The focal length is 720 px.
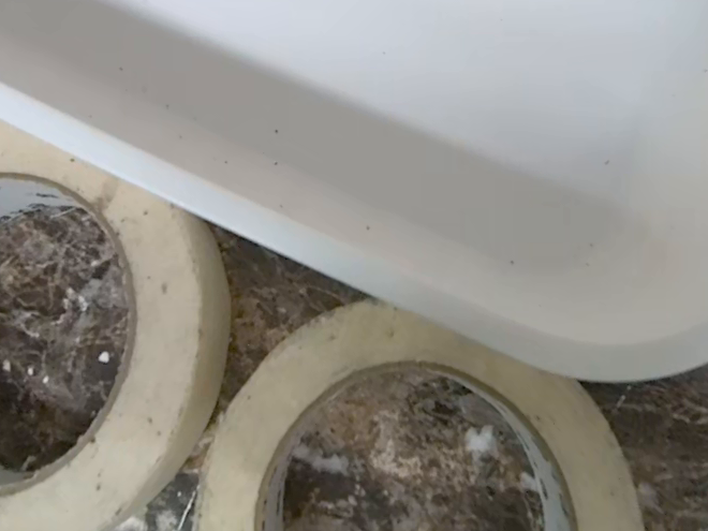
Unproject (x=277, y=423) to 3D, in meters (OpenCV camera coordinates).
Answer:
(-0.020, 0.037, 0.194)

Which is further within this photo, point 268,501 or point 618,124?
point 618,124

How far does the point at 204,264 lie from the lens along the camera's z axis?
0.203 meters

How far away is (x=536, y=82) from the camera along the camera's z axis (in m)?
0.235

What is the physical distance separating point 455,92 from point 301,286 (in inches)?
3.08

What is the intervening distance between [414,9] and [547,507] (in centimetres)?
15.1

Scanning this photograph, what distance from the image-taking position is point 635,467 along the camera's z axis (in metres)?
0.223

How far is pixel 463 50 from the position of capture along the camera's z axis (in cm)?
23.7

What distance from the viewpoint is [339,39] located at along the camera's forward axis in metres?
0.239

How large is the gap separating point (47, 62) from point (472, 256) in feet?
0.512

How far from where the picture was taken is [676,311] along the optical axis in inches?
6.63

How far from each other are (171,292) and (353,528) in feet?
0.282

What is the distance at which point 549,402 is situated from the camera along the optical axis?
19.1cm

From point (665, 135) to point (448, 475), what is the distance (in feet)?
0.399

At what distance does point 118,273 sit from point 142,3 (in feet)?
0.288

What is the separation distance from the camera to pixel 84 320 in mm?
235

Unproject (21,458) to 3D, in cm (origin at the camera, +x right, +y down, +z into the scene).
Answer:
(-10.2, 5.3, 23.1)

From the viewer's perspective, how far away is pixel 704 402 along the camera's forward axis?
0.224 m

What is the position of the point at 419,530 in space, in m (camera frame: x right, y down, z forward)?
(0.019, 0.071, 0.224)
